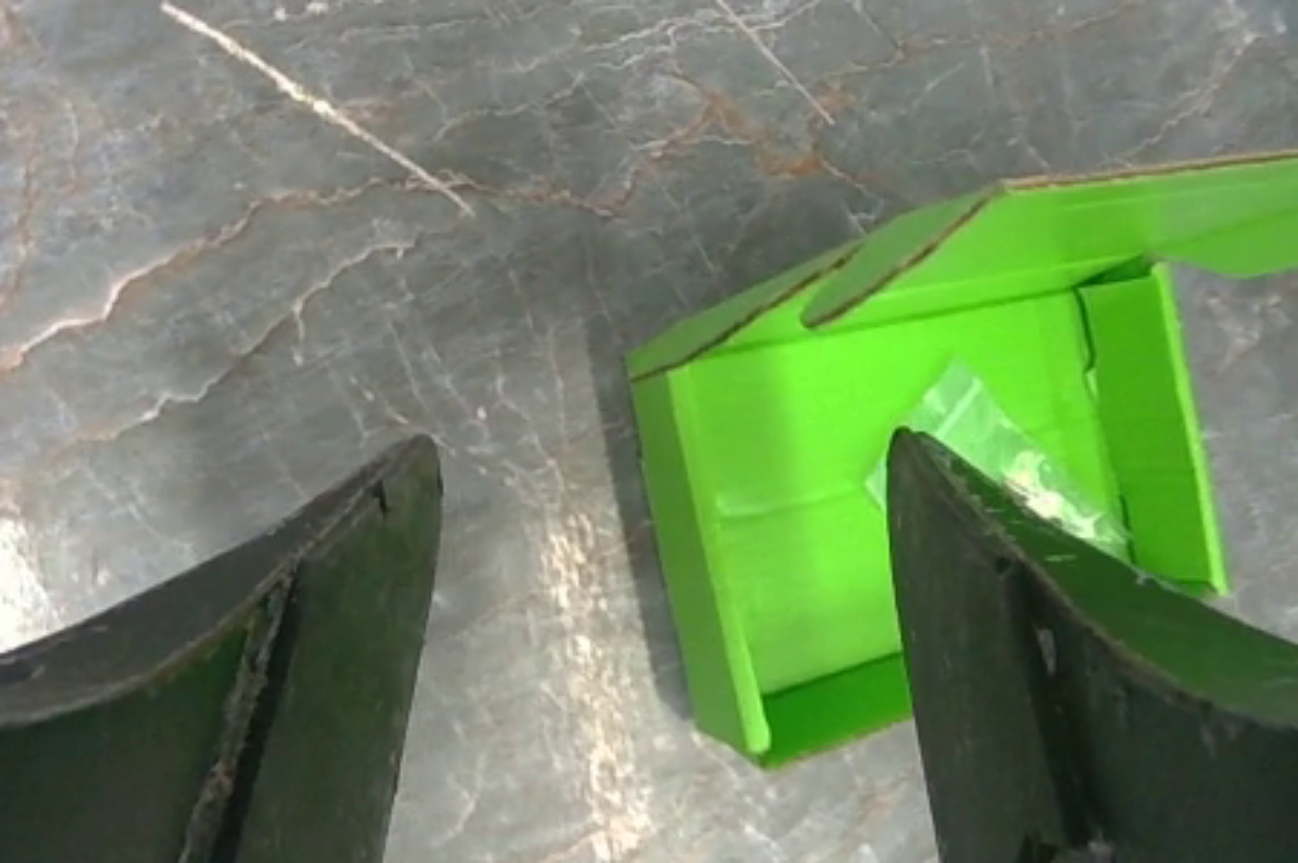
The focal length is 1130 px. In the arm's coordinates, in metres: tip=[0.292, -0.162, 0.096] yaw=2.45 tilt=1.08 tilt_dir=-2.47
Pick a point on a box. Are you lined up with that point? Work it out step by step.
Box: pixel (769, 398)
Where the gripper would land if it went straight down: (510, 485)
Error right in the image ≈ 0.058 m
Error up in the image ≈ 0.019 m
Image right, in the arm's axes = (cos(yaw), sin(yaw)) = (cos(2.45), sin(2.45)) = (-0.770, 0.638)
Image up, in the arm's axes = (-sin(yaw), cos(yaw)) = (-0.638, -0.770)
Move = error right · image right + error up · image up = 0.058 · (-0.770, 0.638) + 0.019 · (-0.638, -0.770) = (-0.057, 0.022) m
Goal = tip + move = (0.292, -0.162) + (-0.057, 0.022) = (0.235, -0.140) m
Length of the move = √((-0.057)² + 0.022²) = 0.061 m
Lined up (within 0.02 m)? 0.061 ≥ 0.02, so no
